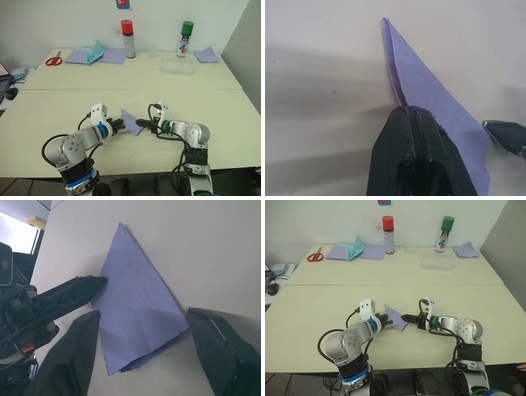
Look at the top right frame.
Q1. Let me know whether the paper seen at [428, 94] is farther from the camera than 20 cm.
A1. no

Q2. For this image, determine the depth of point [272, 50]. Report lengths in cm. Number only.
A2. 8.3

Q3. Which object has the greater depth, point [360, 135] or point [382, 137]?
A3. point [360, 135]

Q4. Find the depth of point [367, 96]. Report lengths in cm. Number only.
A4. 10.0

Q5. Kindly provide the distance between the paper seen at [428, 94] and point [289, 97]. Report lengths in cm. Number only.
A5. 8.5

